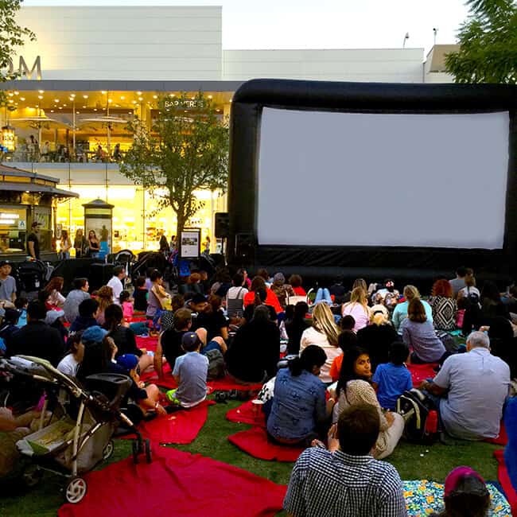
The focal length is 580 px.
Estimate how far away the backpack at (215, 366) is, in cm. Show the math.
Edge pixels: (215, 349), (217, 379)
Physical span ≈ 36.8 cm
Span in the image = √((217 - 215)² + (379 - 349)²) = 30 px
Depth = focal length × physical span / span in the image = 580 × 36.8 / 30 = 711.5 cm
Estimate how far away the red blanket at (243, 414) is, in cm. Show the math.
Edge pixels: (226, 413), (264, 419)
Physical span ≈ 38.4 cm
Span in the image = √((264 - 226)² + (419 - 413)²) = 38 px
Depth = focal length × physical span / span in the image = 580 × 38.4 / 38 = 586.1 cm
